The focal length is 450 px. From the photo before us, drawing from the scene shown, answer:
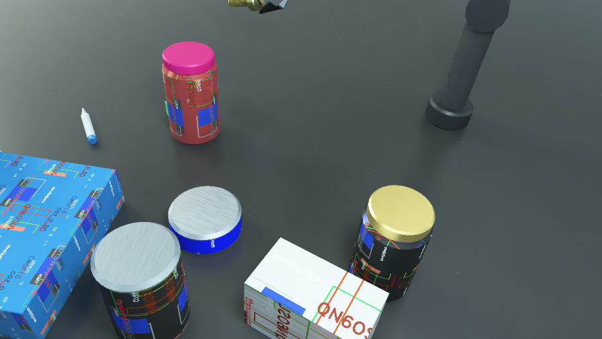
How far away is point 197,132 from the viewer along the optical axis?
64.1cm

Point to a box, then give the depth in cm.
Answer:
[309,298], 40.6 cm

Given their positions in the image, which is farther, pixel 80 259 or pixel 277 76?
pixel 277 76

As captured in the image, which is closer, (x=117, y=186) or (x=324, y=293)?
(x=324, y=293)

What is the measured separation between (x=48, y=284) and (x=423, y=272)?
399mm

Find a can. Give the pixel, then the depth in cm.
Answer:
[142,281], 36.5 cm

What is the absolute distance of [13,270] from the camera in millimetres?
424

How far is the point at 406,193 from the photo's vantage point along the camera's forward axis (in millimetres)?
453

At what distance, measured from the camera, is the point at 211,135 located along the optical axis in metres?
0.660

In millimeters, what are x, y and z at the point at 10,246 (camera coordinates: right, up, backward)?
(-287, -76, -443)

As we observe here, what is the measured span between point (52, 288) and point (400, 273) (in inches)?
13.50

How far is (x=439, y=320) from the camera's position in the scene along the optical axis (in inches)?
19.07

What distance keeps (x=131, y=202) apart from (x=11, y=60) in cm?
43.2

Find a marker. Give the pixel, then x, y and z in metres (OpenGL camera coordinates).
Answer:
[88, 127], at (-0.310, 0.061, -0.654)

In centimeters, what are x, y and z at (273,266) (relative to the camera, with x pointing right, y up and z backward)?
(-2.7, -9.3, -42.8)

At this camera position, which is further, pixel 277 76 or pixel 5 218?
pixel 277 76

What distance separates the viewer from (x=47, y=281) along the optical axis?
42.5 cm

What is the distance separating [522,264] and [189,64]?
1.592 feet

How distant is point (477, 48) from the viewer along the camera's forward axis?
0.655m

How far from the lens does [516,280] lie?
531 mm
